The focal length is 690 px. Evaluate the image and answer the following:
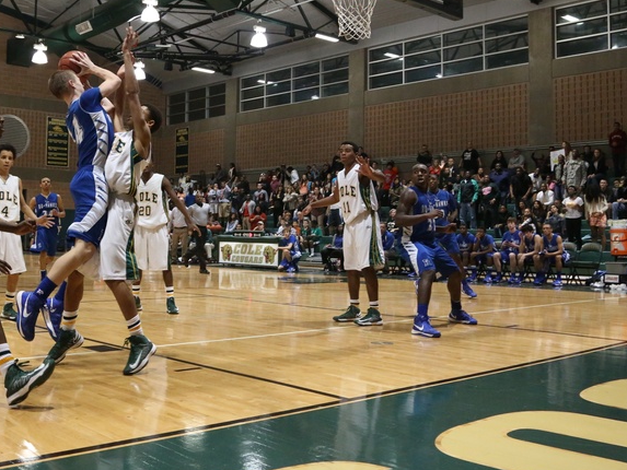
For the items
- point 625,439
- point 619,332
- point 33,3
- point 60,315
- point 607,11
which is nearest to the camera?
point 625,439

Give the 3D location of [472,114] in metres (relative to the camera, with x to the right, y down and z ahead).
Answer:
(4.76, -3.68, 21.29)

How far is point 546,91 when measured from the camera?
19862mm

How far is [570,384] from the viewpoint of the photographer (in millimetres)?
4476

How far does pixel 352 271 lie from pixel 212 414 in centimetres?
408

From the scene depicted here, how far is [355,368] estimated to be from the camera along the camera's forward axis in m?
4.85

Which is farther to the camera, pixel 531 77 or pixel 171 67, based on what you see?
pixel 171 67

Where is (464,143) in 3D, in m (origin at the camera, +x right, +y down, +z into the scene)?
(4.57, -2.81, 21.50)

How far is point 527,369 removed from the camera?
4921mm

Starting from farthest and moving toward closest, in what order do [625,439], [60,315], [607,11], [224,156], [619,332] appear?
[224,156]
[607,11]
[619,332]
[60,315]
[625,439]

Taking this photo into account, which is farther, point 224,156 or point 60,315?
point 224,156

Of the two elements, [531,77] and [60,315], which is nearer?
[60,315]

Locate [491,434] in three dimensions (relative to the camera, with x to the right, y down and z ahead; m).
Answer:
(0.81, 0.91, 3.32)

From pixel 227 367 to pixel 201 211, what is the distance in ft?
48.5

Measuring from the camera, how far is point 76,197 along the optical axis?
437cm

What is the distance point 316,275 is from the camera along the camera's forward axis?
624 inches

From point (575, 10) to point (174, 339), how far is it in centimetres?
1730

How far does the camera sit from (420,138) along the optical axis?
2248 centimetres

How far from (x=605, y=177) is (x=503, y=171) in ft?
8.83

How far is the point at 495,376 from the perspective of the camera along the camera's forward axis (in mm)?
4689

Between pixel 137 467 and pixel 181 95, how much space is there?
29.2 m

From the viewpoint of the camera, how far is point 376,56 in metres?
23.7

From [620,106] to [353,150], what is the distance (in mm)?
13801
